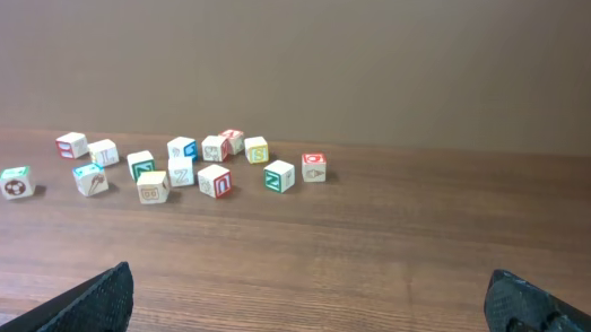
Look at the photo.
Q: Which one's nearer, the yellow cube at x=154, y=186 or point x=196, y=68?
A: the yellow cube at x=154, y=186
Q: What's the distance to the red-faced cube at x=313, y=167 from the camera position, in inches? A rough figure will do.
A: 20 in
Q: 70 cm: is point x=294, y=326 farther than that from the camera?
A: no
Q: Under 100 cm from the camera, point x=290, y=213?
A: yes
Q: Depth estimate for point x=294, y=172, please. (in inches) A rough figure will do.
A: 19 in
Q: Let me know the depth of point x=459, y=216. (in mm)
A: 443 mm
